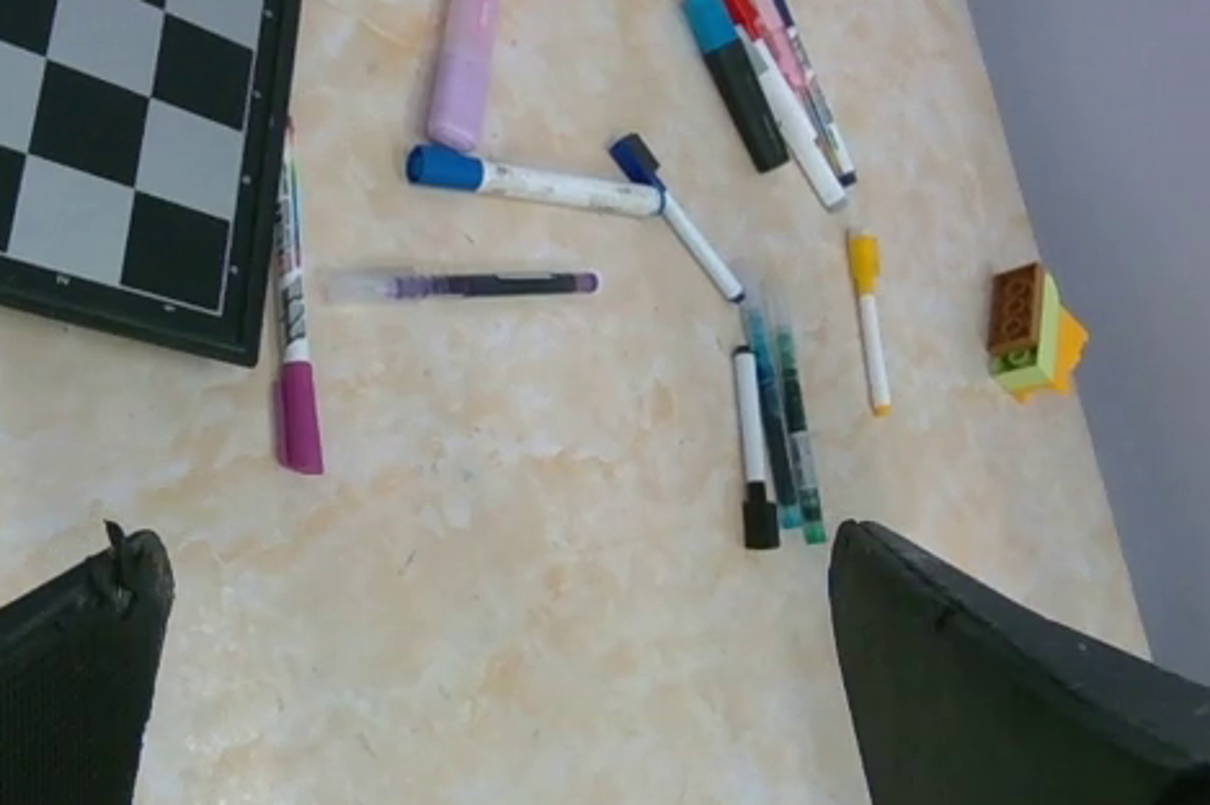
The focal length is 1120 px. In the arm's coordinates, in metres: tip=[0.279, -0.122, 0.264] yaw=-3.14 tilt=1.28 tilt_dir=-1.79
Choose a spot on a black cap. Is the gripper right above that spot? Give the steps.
Black cap: at (764, 540)
Going straight down, the gripper lands at: (28, 687)
Gap right in the picture ≈ 0.333 m
Gap up in the picture ≈ 0.088 m
Picture right, in the arm's axes = (cos(yaw), sin(yaw)) = (cos(-3.14), sin(-3.14)) = (-1.000, -0.002)
Picture up, in the arm's axes = (-sin(yaw), cos(yaw)) = (0.002, -1.000)
Move = gap right × picture right + gap up × picture up = 0.333 × (-1.000, -0.002) + 0.088 × (0.002, -1.000) = (-0.333, -0.089) m
Goal = tip + move = (0.279, -0.122) + (-0.333, -0.089) = (-0.054, -0.211) m
Distance to move = √((-0.333)² + (-0.089)²) = 0.345 m
Lined up (within 0.02 m)? 0.345 ≥ 0.02, so no
